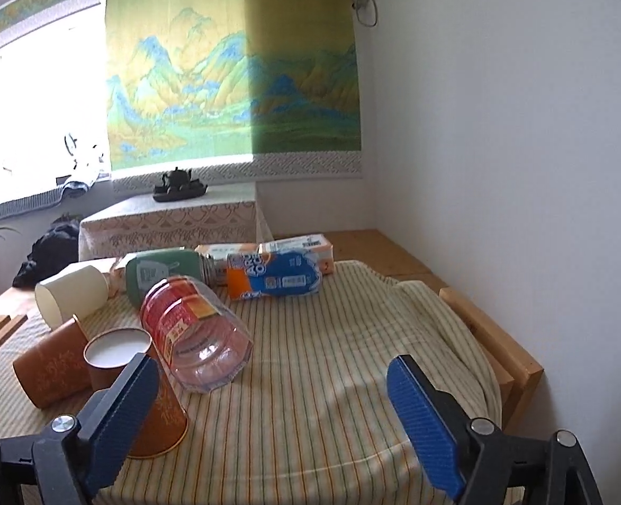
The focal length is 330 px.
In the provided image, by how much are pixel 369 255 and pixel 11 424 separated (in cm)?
147.3

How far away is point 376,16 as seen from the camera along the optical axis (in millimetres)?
1437

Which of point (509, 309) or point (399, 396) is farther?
point (509, 309)

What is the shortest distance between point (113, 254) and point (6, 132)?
225.4cm

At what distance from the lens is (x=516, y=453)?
0.059 metres

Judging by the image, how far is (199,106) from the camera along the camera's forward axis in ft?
5.220

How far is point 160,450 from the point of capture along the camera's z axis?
193 millimetres

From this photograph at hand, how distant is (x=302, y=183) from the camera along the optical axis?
1.819 meters

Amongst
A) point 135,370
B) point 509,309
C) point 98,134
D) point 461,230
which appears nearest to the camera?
point 135,370

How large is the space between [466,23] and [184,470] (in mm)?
1290

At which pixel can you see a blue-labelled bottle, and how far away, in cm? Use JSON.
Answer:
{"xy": [276, 274], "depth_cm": 42.5}

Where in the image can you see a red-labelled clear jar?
(191, 330)

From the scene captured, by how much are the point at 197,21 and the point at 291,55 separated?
0.576 m

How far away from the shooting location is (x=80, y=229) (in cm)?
103.3

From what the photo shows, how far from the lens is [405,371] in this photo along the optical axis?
3.86 inches

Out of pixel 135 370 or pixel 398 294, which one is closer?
pixel 135 370

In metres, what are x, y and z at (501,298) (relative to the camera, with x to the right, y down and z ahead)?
(0.605, 0.135, 0.898)

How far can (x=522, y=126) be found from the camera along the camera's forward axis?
71.6 centimetres

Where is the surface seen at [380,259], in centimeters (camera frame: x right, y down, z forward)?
(32.4, 3.2, 147.9)
